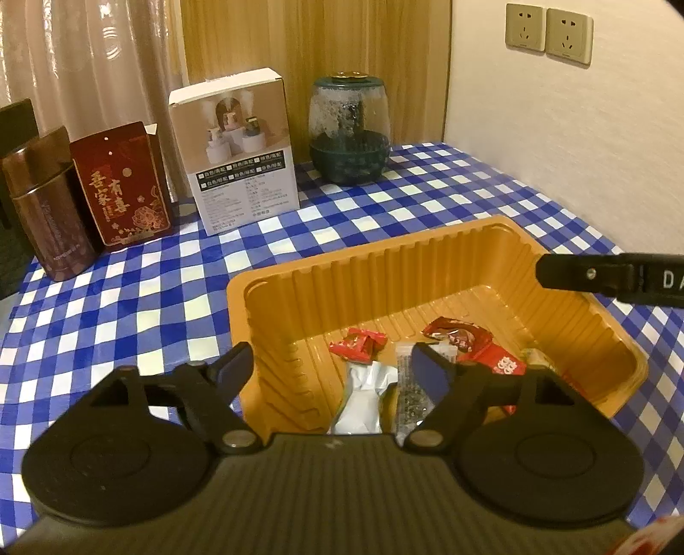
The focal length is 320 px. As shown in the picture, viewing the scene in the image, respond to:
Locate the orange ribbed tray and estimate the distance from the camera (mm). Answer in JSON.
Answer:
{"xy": [273, 299], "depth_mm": 245}

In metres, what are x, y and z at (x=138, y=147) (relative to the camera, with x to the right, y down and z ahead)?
(-0.234, -0.148, 0.312)

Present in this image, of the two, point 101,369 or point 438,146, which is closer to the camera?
point 101,369

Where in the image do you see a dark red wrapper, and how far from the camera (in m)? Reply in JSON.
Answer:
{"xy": [457, 335], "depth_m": 0.241}

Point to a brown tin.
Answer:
[51,226]

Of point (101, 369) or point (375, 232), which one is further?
point (375, 232)

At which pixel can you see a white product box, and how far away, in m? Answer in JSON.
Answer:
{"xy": [243, 157], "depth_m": 0.355}

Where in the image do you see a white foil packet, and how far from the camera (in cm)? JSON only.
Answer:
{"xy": [361, 401], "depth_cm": 19.2}

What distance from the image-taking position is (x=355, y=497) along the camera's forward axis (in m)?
0.044

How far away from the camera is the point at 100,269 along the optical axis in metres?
0.345

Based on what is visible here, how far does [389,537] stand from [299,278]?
0.709 feet

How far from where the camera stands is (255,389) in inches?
6.51

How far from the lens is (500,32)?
0.394 metres

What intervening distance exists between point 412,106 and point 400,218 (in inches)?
12.46

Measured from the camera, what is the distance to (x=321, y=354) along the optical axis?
0.257 metres

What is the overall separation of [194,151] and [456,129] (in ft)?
1.763

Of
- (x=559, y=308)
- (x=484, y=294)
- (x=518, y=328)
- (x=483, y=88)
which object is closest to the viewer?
(x=559, y=308)

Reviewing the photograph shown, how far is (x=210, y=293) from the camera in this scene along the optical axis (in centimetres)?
31.6

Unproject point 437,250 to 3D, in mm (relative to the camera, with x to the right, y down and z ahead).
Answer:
(92, -17, 272)

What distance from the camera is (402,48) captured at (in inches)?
18.88

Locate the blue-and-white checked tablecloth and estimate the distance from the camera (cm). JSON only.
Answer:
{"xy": [128, 299], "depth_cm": 30.6}

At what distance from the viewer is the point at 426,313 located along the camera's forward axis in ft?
0.931

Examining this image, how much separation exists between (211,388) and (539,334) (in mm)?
281
